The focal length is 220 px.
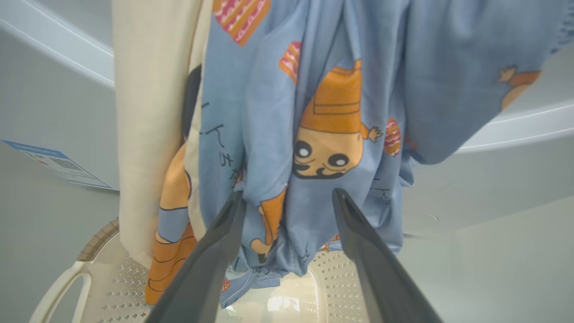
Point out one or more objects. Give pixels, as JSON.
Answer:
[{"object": "blue label", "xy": [58, 165]}, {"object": "blue fabric", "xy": [323, 111]}]

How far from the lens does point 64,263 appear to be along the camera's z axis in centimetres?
26.0

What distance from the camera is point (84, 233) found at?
27.9 cm

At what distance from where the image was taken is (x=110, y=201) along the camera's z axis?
30.3cm
